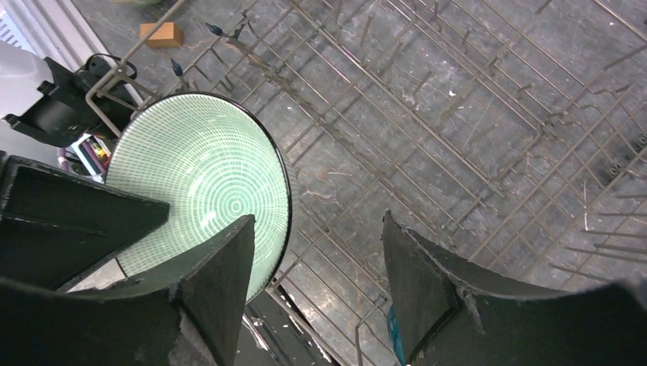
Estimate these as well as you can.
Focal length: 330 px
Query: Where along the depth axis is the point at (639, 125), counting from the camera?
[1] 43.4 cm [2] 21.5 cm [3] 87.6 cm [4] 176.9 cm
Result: 1
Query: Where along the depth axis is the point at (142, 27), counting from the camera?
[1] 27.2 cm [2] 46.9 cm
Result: 2
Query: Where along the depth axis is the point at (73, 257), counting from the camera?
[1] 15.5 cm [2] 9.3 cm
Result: 1
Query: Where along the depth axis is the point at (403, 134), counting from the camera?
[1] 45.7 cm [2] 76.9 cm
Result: 1
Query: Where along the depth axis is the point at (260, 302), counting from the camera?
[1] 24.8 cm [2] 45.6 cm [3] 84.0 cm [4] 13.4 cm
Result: 2
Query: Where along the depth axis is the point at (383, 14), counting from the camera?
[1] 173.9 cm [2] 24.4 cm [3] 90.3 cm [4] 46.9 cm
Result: 4
